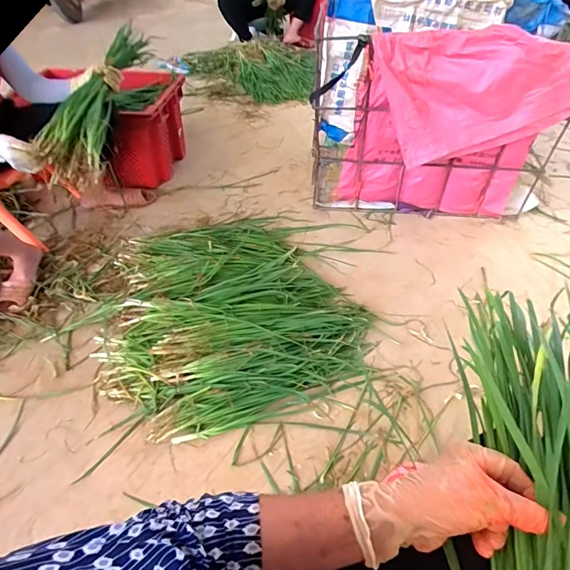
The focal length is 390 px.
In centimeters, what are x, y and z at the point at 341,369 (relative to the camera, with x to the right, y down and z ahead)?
(14.6, 21.6, 101.1)

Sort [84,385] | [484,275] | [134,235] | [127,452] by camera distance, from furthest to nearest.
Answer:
[134,235]
[484,275]
[84,385]
[127,452]

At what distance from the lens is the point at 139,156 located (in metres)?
1.34

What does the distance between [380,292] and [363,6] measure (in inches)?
40.75

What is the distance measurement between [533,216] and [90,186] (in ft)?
4.95

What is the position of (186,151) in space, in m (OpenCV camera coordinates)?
(-0.419, -0.569, 1.678)

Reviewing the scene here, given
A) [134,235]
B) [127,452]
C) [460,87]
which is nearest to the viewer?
[127,452]

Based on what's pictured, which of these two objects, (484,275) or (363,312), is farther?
(484,275)

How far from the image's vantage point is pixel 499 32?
39.67 inches

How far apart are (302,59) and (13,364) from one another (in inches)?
82.60

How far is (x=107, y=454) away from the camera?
2.909ft

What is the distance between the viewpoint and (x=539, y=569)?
31.5 cm

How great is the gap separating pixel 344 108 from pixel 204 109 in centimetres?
76.2

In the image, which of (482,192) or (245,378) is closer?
(245,378)

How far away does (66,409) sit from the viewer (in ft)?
3.14

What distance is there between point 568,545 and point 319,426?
646 mm

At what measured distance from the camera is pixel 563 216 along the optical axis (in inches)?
58.27

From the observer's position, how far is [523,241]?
1357 millimetres

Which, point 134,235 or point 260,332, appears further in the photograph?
point 134,235

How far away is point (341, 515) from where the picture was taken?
0.34 metres

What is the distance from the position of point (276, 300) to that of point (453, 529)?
2.634 ft

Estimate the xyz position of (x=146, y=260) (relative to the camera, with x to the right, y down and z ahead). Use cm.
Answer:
(-41.4, -7.4, 118.5)

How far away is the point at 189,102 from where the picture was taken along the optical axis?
204.4 centimetres
